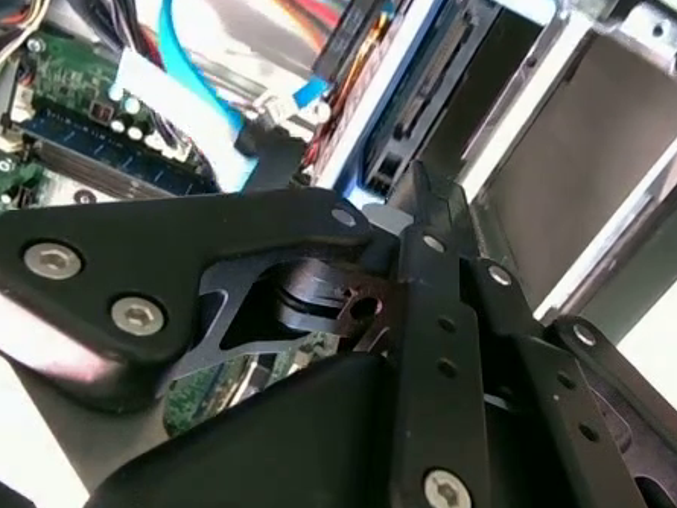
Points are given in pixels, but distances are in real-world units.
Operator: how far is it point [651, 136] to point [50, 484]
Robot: about 20.2 cm
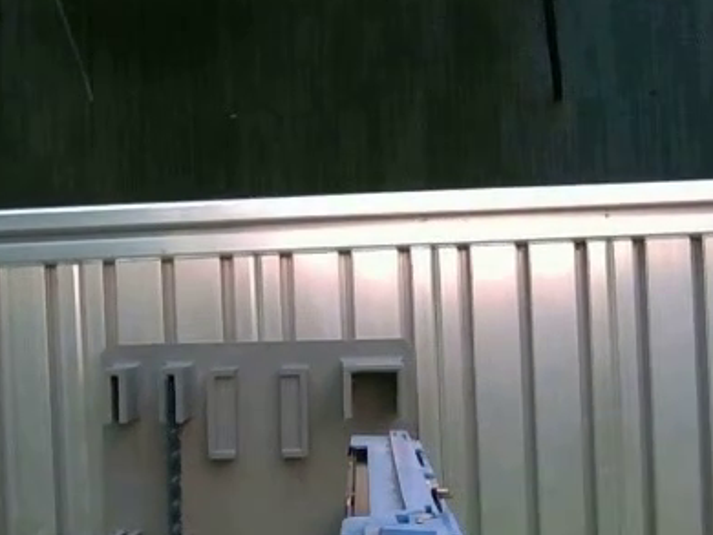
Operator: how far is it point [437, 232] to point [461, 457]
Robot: about 15.2 cm
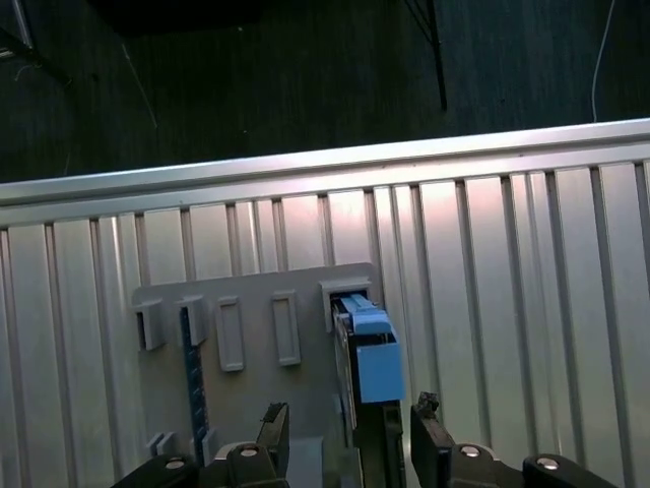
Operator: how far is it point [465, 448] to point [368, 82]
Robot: about 117.5 cm
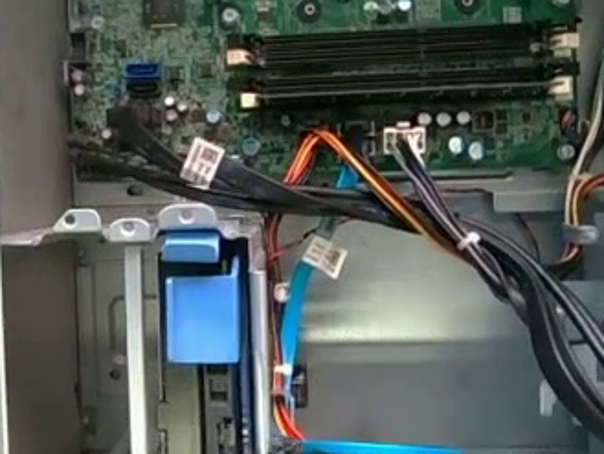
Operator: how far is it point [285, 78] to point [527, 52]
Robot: about 11.3 cm
